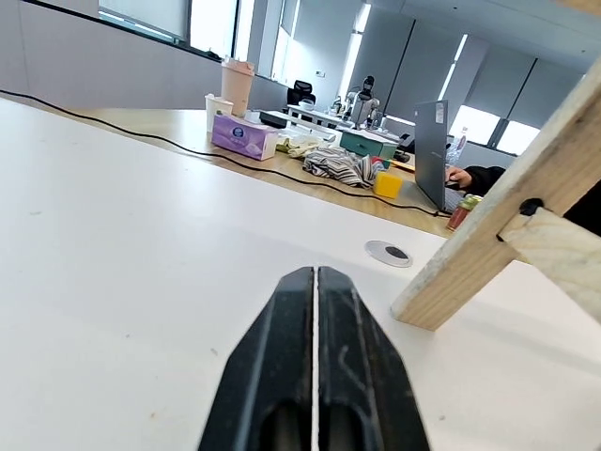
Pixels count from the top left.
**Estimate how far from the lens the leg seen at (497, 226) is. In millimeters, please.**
168mm from the camera.

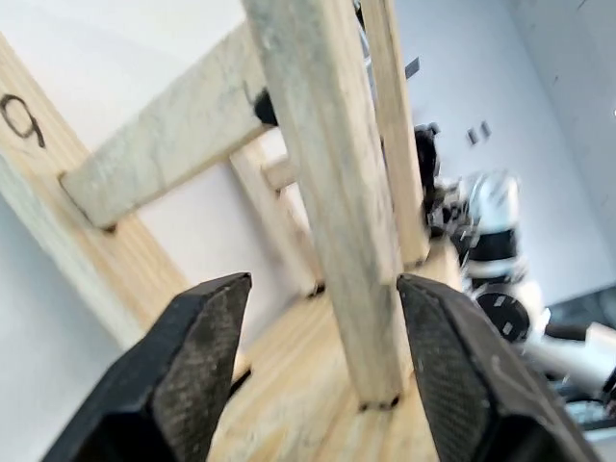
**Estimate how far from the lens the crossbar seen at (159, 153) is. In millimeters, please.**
118mm from the camera.

